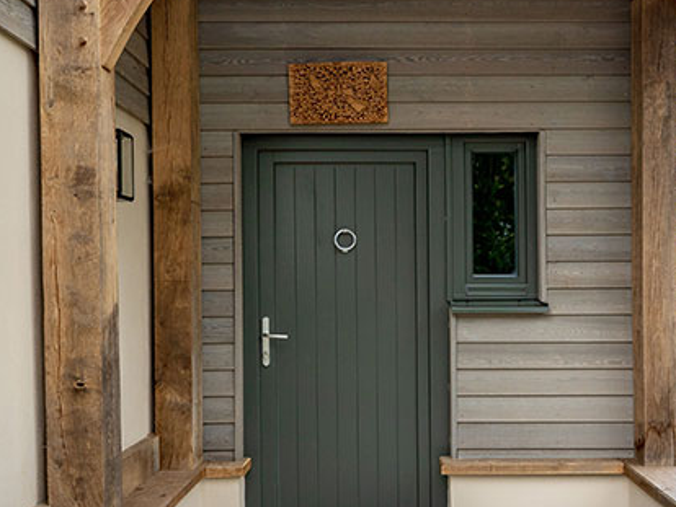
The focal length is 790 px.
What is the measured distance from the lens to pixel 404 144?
3.65 meters

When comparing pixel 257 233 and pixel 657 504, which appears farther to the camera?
pixel 257 233

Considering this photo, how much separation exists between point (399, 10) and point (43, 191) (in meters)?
1.90

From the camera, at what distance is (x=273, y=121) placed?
3594 millimetres

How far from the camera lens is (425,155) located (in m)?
3.64

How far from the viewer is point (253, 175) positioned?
368 centimetres

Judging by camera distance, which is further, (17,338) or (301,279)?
(301,279)

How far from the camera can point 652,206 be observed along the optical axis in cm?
330

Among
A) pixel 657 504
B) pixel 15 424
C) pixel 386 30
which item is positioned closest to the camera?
pixel 15 424

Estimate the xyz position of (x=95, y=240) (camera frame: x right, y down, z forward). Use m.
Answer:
(-0.68, -0.04, 2.31)

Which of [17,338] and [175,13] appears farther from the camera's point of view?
[175,13]

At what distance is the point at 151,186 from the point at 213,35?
0.75 m

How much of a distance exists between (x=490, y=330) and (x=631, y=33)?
1.47m

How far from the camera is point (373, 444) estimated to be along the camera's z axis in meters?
3.65

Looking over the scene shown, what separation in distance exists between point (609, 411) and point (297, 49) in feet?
7.02

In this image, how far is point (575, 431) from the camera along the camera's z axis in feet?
11.4

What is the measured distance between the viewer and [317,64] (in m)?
3.58

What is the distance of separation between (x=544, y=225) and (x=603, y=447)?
1028 millimetres

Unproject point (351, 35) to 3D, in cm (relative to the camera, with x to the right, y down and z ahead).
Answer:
(7, -98, 358)

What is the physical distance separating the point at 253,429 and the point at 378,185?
1264 mm

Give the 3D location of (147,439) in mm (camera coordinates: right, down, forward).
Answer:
(-769, 758, 3273)

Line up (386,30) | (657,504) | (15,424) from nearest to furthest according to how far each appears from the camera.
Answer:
(15,424) < (657,504) < (386,30)

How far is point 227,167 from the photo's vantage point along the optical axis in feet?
11.9
